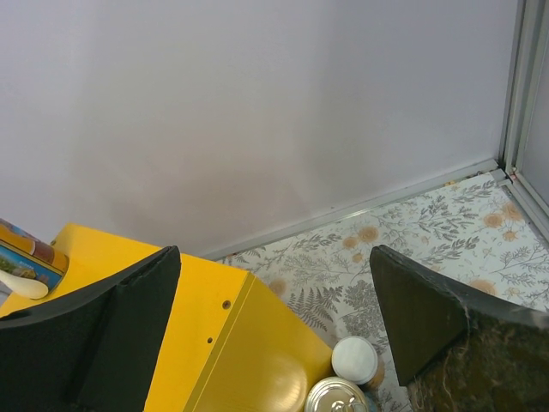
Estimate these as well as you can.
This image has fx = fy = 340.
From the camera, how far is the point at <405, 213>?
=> 67.3 centimeters.
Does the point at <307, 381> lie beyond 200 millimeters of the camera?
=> yes
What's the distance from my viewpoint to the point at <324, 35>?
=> Around 46.6 centimeters.
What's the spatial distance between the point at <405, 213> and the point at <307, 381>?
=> 38.6 centimeters or so.
